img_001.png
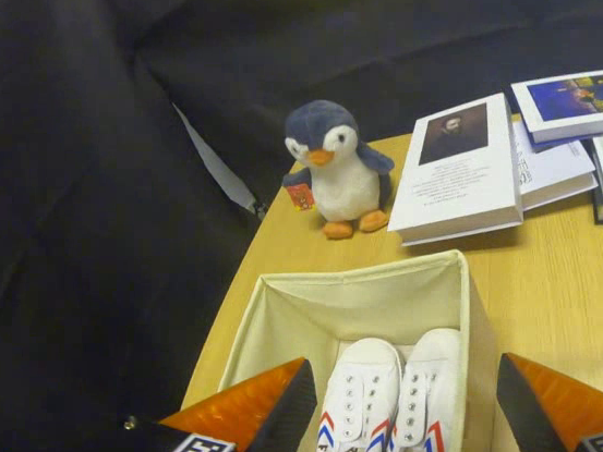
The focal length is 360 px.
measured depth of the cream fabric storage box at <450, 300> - 26.0 cm.
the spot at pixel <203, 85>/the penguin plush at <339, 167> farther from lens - The spot at pixel <203, 85>.
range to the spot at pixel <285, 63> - 76.3 cm.
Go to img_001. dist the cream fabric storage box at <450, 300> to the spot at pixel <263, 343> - 17.6 cm.
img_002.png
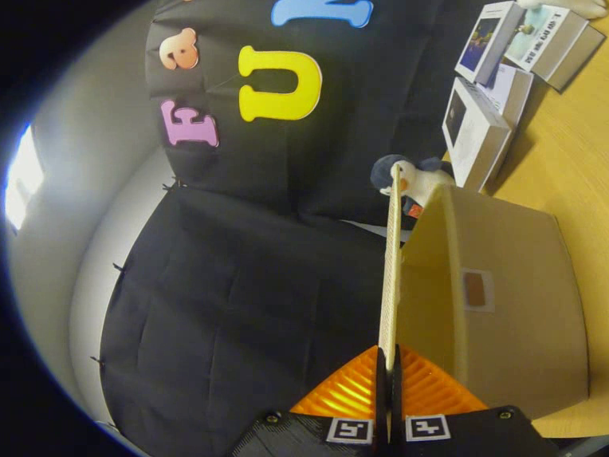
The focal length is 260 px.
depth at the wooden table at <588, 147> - 15.4 cm.
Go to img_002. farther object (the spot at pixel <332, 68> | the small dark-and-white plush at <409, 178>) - The spot at pixel <332, 68>.
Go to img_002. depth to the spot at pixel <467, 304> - 15.7 cm.
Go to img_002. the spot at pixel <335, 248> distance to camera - 111.2 cm.
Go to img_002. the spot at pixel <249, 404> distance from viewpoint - 70.7 cm.
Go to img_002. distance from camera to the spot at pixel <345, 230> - 116.3 cm.
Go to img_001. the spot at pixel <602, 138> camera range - 32.3 cm.
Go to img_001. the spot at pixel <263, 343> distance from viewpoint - 31.9 cm.
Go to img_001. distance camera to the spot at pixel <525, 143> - 41.7 cm.
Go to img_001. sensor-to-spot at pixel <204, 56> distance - 81.5 cm.
